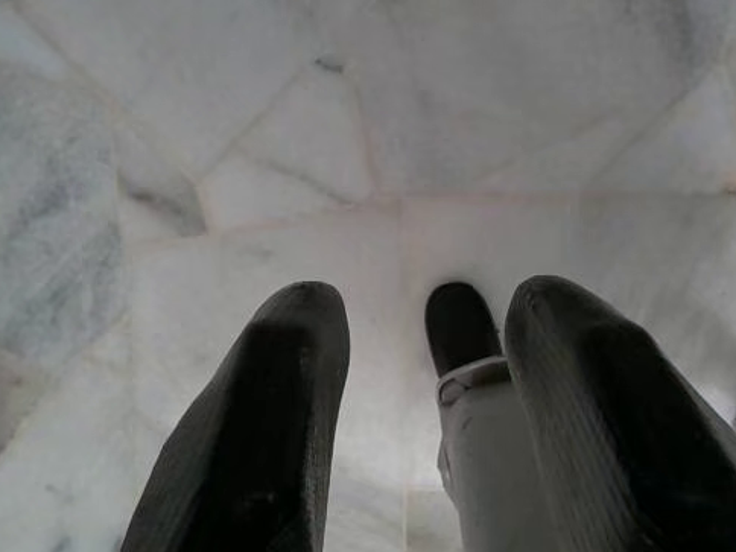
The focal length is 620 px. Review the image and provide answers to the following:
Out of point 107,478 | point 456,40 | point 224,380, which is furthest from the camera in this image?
point 107,478

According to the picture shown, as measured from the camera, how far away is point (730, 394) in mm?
634

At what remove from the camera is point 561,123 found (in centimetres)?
64.7

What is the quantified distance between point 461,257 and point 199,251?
0.29 meters

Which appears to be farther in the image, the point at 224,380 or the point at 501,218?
the point at 501,218

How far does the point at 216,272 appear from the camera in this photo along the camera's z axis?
699 millimetres

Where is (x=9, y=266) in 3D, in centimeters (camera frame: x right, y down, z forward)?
(-42.2, -1.1, 73.5)

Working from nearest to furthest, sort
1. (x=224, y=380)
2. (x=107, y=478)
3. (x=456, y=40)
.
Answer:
(x=224, y=380), (x=456, y=40), (x=107, y=478)

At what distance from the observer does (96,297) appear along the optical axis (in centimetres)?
72.1

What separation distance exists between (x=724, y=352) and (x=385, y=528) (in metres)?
0.41

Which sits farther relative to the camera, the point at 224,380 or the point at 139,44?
the point at 139,44

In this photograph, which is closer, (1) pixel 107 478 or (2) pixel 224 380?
(2) pixel 224 380

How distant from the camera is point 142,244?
2.330 feet

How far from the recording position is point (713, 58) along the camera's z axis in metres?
0.63

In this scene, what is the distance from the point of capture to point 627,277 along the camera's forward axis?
0.65 metres

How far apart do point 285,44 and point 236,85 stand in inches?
2.77

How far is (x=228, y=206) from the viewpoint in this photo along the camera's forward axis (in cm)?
69.3

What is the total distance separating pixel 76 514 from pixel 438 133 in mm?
606

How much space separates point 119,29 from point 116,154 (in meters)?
0.14

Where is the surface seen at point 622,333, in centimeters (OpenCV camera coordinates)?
(3.1, 0.7, 7.4)

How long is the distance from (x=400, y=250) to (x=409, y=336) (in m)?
0.09

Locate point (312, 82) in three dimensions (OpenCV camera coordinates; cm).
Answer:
(-6.1, -21.1, 67.4)

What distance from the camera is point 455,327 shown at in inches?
24.76
